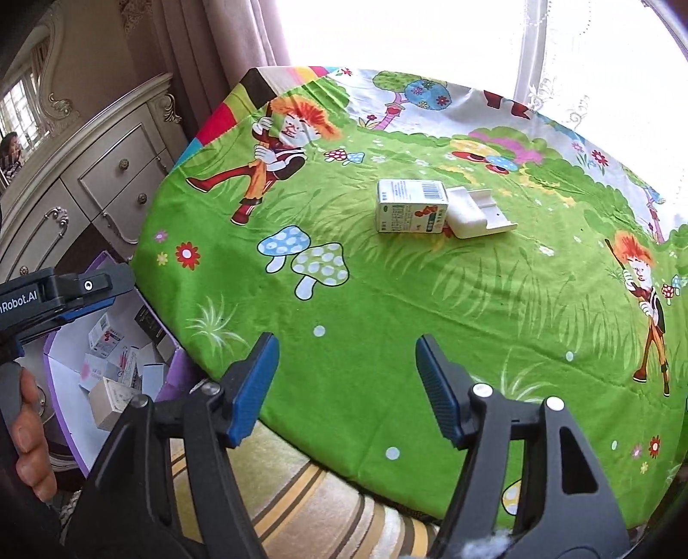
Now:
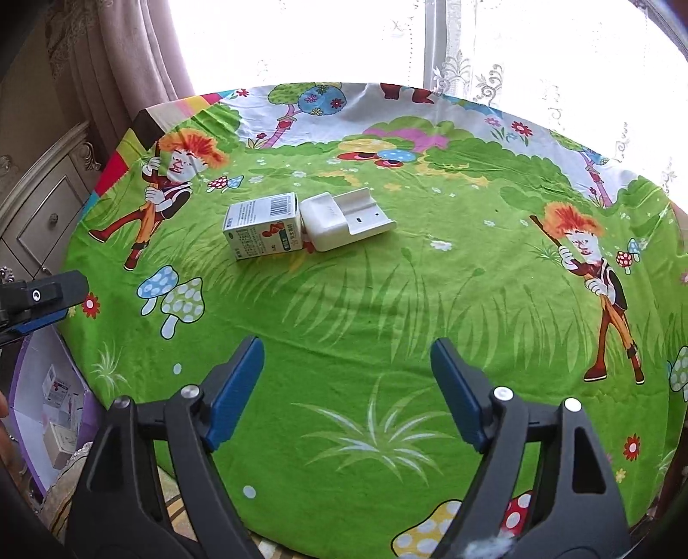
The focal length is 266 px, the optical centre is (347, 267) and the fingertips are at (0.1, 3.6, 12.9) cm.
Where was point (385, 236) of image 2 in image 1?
[506, 235]
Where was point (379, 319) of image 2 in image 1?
[508, 303]
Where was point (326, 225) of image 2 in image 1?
[468, 216]
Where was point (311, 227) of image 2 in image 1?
[454, 216]
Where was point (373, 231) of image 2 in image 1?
[501, 229]
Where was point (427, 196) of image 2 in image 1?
[532, 206]
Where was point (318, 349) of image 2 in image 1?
[464, 322]
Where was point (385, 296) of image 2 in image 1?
[511, 285]
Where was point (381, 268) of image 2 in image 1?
[506, 261]
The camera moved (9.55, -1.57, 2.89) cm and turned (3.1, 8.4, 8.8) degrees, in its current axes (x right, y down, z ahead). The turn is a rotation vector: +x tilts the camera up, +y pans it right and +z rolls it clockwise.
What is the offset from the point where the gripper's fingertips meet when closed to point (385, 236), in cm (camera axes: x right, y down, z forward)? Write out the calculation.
Match in image 1: (506, 235)
Lens distortion: too large to triangulate
Depth by eye ~ 25.4 cm
Right of the camera = (x - centre x) * depth / focal length = (385 - 347) * 25.4 / 266 = 3.6 cm
Down from the camera = (y - centre y) * depth / focal length = (236 - 267) * 25.4 / 266 = -3.0 cm
Offset = (right, down, depth) - fingertips = (3.6, -3.0, 25.4) - (0.1, 3.6, 12.9) = (3.5, -6.6, 12.5) cm
Between the fingers? no
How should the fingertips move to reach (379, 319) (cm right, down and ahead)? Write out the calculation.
Match in image 1: (508, 303)
Lens distortion: too large to triangulate
Depth by eye ~ 19.8 cm
Right of the camera = (x - centre x) * depth / focal length = (379 - 347) * 19.8 / 266 = 2.4 cm
Down from the camera = (y - centre y) * depth / focal length = (319 - 267) * 19.8 / 266 = 3.9 cm
Offset = (right, down, depth) - fingertips = (2.4, 3.9, 19.8) - (0.1, 3.6, 12.9) = (2.3, 0.3, 6.9) cm
Between the fingers? no
